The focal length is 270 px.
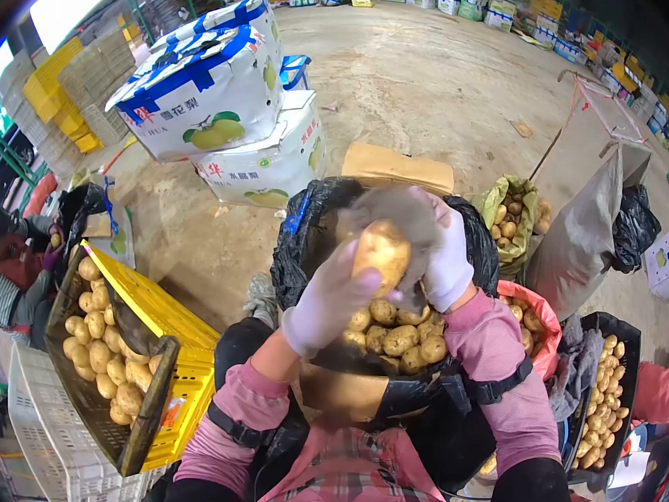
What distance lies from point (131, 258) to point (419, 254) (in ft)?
4.212

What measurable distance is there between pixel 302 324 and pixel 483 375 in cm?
21.2

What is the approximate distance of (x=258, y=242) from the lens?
0.993 metres

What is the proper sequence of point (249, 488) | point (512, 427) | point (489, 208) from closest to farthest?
point (512, 427) < point (249, 488) < point (489, 208)

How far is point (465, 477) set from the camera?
0.899ft

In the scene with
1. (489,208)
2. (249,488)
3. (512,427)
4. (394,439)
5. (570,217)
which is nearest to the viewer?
(512,427)

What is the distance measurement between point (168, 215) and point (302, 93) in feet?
2.780

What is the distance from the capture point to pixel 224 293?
0.907 m

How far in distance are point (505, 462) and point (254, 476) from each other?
14.07 inches

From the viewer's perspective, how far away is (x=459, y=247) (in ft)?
0.846

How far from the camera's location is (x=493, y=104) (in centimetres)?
138.1

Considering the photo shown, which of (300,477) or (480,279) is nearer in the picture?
(300,477)

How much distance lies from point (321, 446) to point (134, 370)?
19.79 inches

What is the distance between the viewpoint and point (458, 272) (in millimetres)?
256

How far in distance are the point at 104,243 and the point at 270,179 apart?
2.652 feet

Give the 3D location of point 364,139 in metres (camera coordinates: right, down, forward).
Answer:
(0.142, -0.534, 1.180)

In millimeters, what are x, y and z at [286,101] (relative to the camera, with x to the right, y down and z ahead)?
(-170, -533, 818)

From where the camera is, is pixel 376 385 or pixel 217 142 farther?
pixel 217 142

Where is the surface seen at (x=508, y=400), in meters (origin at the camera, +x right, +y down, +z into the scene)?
(0.203, 0.169, 0.219)

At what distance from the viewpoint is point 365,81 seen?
1463 millimetres

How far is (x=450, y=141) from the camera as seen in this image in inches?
45.77

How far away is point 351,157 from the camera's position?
0.652m
